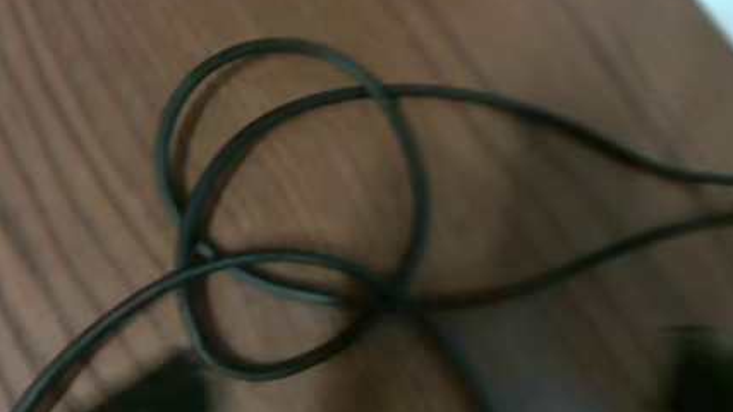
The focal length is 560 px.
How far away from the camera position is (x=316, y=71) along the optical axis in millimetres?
224

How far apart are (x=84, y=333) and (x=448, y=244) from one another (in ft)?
0.393

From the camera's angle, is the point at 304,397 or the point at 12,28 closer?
the point at 304,397

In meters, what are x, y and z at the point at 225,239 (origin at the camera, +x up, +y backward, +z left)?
(-0.011, -0.197, 0.047)

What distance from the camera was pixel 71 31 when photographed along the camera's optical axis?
21.5cm

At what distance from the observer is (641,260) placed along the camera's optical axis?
8.42 inches

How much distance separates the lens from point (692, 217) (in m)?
0.223

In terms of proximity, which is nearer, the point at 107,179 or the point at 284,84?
the point at 107,179

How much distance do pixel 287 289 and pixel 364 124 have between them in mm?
69

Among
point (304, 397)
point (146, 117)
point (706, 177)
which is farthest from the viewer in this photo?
point (706, 177)

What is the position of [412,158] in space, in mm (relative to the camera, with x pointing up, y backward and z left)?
(18, -215, -18)

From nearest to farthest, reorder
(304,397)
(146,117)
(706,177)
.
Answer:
(304,397), (146,117), (706,177)

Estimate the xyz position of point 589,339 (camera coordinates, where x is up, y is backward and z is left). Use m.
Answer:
(-0.050, -0.201, -0.083)

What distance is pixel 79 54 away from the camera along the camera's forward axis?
0.213m

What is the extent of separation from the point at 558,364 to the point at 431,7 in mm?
157

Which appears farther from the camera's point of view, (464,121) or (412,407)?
(464,121)

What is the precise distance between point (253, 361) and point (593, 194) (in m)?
0.144

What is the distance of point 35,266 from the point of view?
0.188 meters

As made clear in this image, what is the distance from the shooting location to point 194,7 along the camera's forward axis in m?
0.226

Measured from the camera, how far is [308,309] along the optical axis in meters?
0.193

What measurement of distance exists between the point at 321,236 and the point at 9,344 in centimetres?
9.6

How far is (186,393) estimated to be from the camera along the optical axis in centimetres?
9.6

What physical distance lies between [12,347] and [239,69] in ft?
0.379
